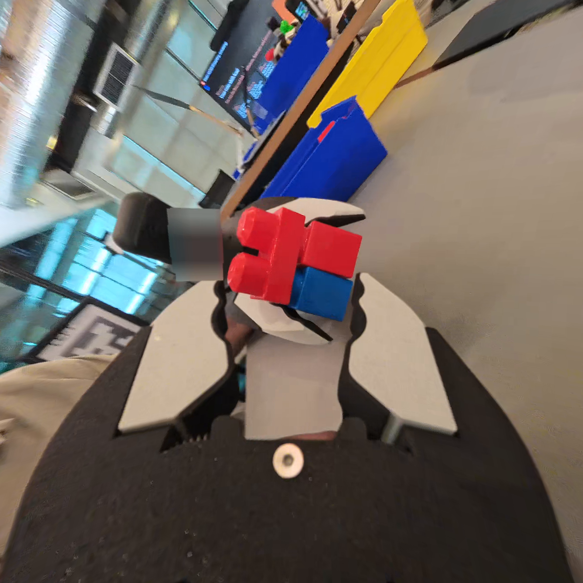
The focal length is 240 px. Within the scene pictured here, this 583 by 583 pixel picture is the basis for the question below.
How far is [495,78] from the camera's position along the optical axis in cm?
29.4

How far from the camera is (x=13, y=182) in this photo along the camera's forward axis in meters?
2.751

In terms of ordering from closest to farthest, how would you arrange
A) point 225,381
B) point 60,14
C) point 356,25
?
point 225,381
point 356,25
point 60,14

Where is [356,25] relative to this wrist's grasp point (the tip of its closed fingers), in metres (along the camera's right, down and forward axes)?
(0.169, -0.681, 0.492)

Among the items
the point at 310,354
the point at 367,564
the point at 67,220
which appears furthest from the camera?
the point at 67,220

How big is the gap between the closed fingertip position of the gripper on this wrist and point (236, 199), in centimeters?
73.3

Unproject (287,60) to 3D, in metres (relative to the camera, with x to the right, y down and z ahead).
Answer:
(-0.013, -0.735, 0.778)

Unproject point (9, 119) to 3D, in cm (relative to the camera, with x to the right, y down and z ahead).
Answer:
(-284.3, -173.3, 246.9)

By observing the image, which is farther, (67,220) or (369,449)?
(67,220)

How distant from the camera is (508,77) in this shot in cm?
27.5

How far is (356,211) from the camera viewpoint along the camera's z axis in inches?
6.81

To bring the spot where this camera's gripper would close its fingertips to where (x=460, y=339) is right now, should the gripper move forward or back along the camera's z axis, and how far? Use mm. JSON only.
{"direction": "forward", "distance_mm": 27}

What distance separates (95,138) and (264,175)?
5083 mm

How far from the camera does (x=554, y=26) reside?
0.850 ft

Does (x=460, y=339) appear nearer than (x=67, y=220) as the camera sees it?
Yes

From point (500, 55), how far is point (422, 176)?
0.185m

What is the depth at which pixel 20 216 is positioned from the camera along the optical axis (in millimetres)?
2972

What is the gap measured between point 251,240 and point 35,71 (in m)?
3.839

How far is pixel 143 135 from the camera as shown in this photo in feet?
14.516

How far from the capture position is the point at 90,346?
754 millimetres

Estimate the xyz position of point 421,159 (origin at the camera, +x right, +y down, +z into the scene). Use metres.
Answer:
(0.174, -0.176, 0.327)

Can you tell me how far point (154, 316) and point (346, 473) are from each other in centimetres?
525.3

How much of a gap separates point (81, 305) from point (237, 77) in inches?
145.38

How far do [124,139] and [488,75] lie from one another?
5767mm

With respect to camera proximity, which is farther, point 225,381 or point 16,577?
point 225,381

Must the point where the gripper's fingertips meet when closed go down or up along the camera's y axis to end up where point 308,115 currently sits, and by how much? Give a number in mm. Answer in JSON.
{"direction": "up", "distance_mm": 525}

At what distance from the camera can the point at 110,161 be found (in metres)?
4.405
